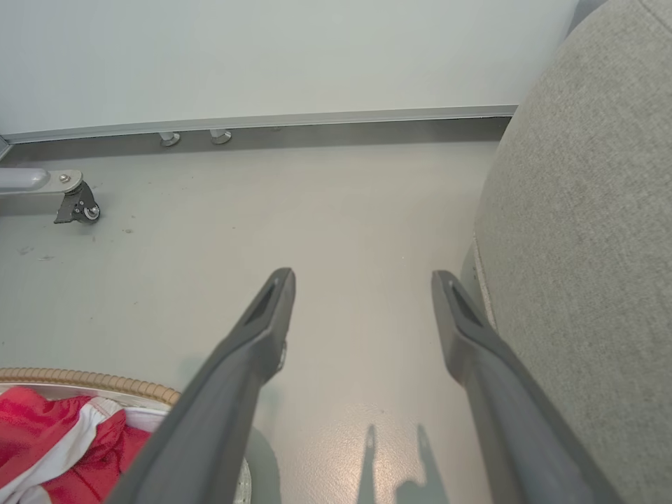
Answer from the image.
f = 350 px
Seen from the camera, the caster at x=73, y=204 lies at a depth of 0.531 m.
The distance between the camera and the seat at x=637, y=246 comes out to 0.132 m.
Of the basket at x=43, y=379 and point x=157, y=186, the one farther from the camera is point x=157, y=186.
Out of point x=614, y=429 and point x=11, y=439, the one further from the camera is point x=11, y=439.
The nearer to the camera, of point x=518, y=376 and point x=231, y=188, is point x=518, y=376.
